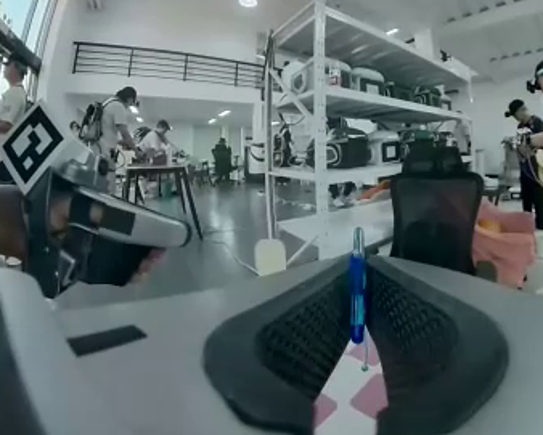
Question: Figure out the depth difference between pixel (177, 65) and the closer pixel (217, 252)
Answer: That's about 3.30 m.

Question: Figure out the depth difference between pixel (180, 272) and the closer pixel (376, 217)
Answer: That's about 0.53 m.

Question: How far does the camera sit from pixel (389, 4)?
Answer: Somewhere near 1.66 m.

Question: Depth estimate for pixel (538, 29), please.
Answer: Roughly 1.26 m from the viewpoint.

Question: Is pixel (359, 113) less than 3 m from the camera?
Answer: yep

Question: distance from pixel (376, 217) to pixel (538, 29)?
Answer: Looks like 3.79 m.

